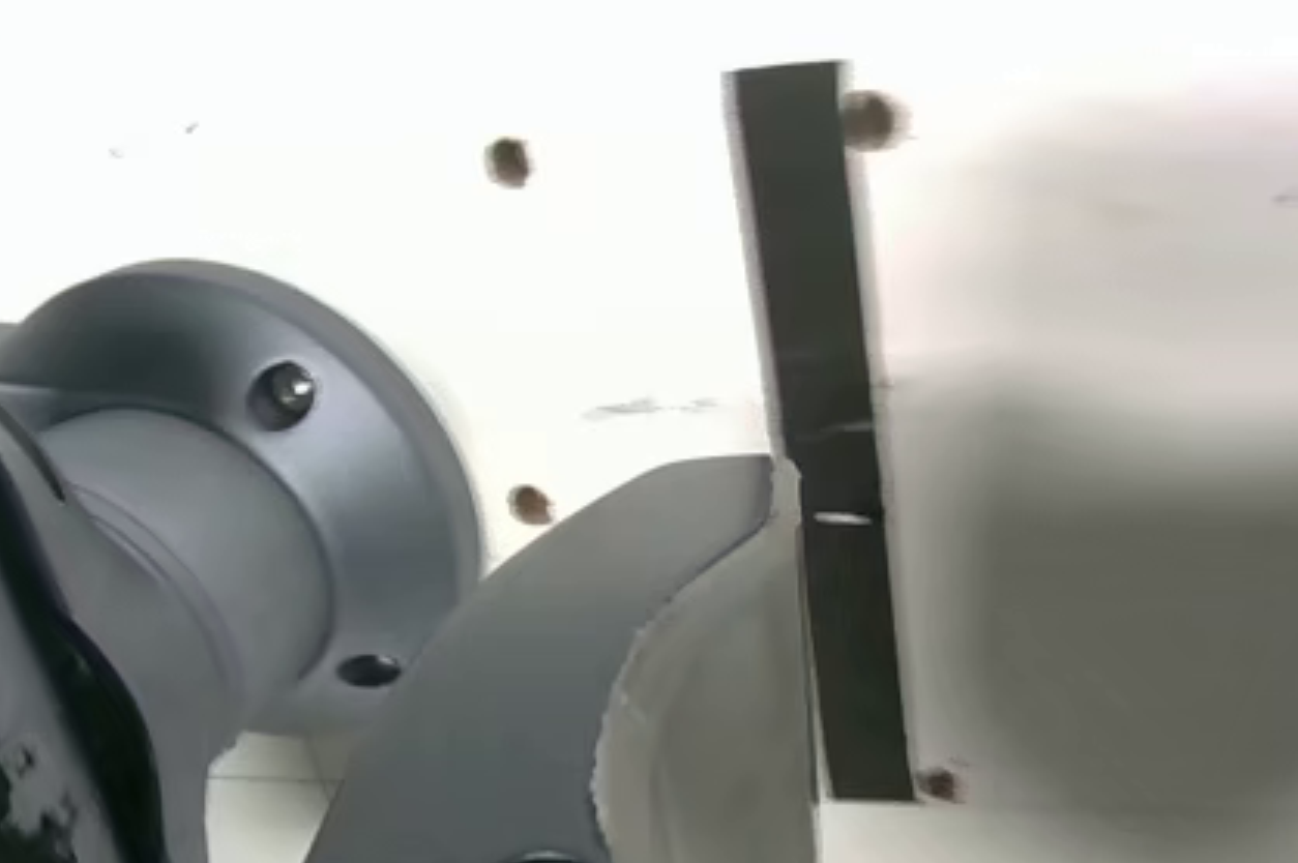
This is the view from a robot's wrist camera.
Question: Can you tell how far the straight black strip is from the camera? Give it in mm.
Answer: 225

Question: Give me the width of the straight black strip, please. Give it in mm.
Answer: 19

